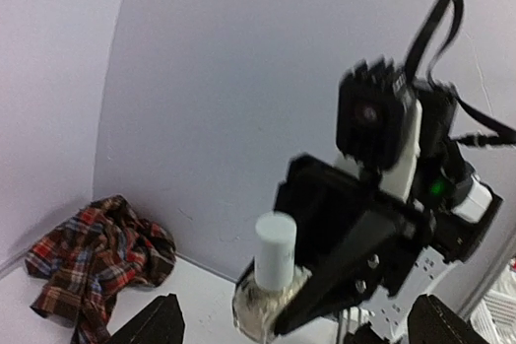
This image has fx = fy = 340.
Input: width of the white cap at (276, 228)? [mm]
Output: 14 mm
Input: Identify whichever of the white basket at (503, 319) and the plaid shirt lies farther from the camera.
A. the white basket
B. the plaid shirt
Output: A
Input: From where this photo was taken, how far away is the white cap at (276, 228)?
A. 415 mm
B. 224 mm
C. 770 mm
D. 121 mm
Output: D
